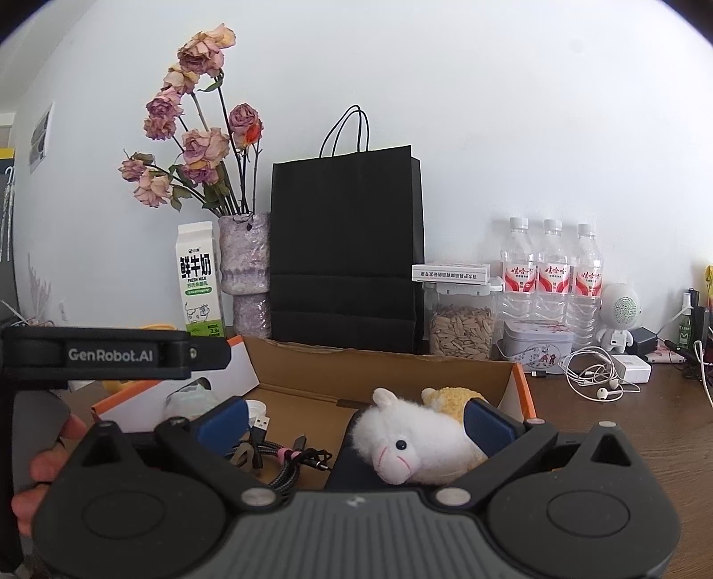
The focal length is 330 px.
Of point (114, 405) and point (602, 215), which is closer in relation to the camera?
point (114, 405)

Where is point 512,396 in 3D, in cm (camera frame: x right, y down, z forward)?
(13.9, 6.7, 26.8)

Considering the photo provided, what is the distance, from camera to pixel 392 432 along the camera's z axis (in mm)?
199

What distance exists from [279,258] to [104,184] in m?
0.890

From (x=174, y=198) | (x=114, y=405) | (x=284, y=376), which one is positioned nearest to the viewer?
(x=114, y=405)

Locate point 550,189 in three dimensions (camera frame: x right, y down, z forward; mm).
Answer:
(338, -233, 476)

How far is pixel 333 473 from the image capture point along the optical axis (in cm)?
22.6

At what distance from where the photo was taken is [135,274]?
0.852 meters

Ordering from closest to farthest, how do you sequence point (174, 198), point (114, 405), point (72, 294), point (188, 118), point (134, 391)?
point (114, 405), point (134, 391), point (174, 198), point (188, 118), point (72, 294)

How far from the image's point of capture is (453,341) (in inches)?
18.86

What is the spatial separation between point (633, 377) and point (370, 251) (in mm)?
448

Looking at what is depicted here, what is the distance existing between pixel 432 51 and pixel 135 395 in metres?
0.717

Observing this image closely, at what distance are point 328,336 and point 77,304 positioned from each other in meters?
1.273

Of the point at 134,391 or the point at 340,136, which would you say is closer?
the point at 134,391

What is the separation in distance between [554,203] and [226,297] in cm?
65.7

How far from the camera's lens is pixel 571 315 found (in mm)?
475

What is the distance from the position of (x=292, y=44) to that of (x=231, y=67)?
175 millimetres

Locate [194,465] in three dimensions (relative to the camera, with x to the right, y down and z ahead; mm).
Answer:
(-37, 32, 63)

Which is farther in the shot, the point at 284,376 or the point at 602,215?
the point at 602,215

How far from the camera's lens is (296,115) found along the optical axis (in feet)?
1.916

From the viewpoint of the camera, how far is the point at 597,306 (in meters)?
0.456

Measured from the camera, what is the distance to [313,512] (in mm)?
51

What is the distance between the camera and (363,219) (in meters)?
0.489
